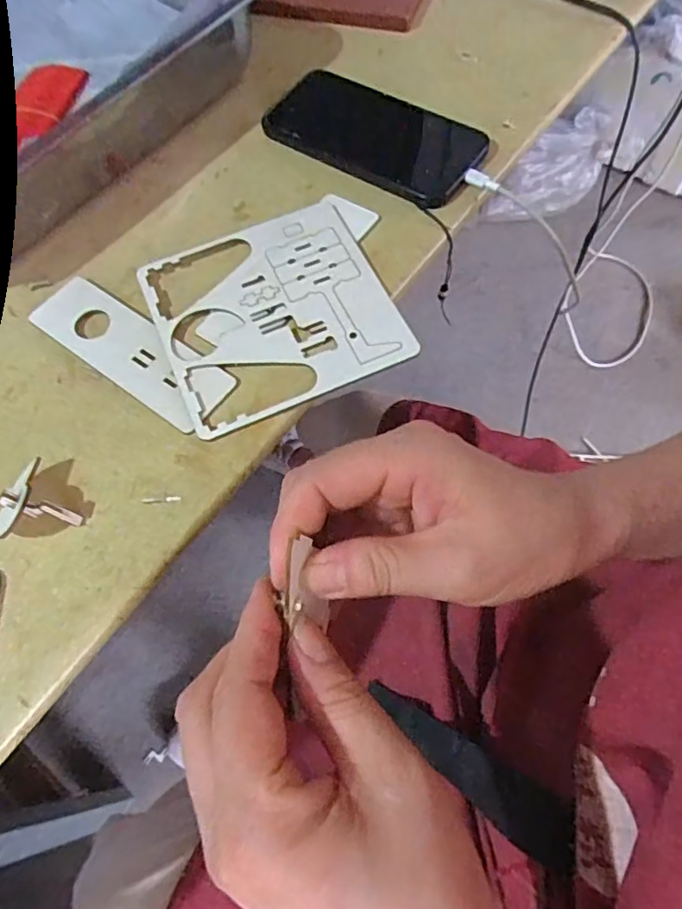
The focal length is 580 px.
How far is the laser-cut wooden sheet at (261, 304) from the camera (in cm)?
37.4
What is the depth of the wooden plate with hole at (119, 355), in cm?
36.8
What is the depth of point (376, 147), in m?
0.427
